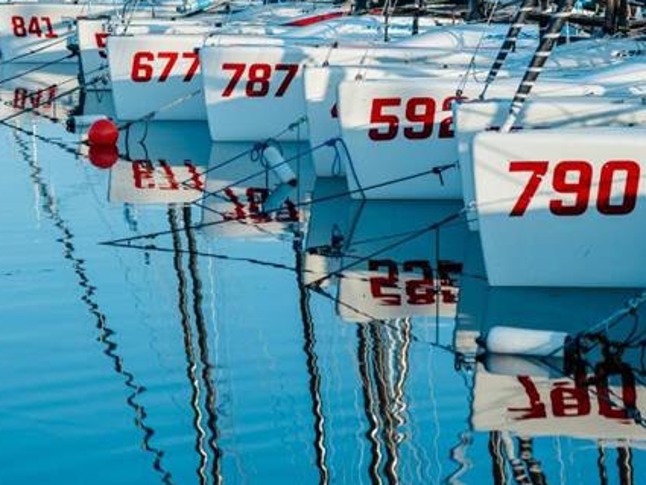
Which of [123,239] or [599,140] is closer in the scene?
[599,140]

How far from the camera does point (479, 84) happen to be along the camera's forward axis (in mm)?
17345

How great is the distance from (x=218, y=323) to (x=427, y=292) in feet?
6.78

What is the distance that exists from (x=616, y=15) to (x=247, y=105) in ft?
16.2

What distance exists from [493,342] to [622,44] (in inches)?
412

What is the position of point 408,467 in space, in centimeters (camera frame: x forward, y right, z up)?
(946, 45, -118)

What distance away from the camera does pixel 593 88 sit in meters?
16.9

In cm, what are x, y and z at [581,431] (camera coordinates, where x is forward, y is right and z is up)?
(1015, 145, -106)

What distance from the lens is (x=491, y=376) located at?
11469 millimetres

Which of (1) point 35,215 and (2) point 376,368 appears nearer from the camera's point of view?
(2) point 376,368

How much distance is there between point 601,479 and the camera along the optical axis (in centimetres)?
926

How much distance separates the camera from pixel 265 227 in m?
17.4

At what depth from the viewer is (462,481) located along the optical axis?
30.2ft

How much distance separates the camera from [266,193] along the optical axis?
19588 millimetres

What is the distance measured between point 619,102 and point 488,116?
1119mm

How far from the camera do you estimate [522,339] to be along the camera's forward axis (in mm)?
11951

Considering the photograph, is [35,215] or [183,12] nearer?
[35,215]

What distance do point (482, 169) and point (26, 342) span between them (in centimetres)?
354

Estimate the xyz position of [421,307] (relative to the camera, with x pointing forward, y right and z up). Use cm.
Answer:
(1367, 75, -49)

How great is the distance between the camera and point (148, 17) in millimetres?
30219

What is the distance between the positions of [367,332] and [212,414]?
98.8 inches

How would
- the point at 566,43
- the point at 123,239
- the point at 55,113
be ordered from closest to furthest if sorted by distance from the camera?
the point at 123,239, the point at 566,43, the point at 55,113

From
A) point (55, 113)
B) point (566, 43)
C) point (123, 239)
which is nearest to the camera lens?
point (123, 239)
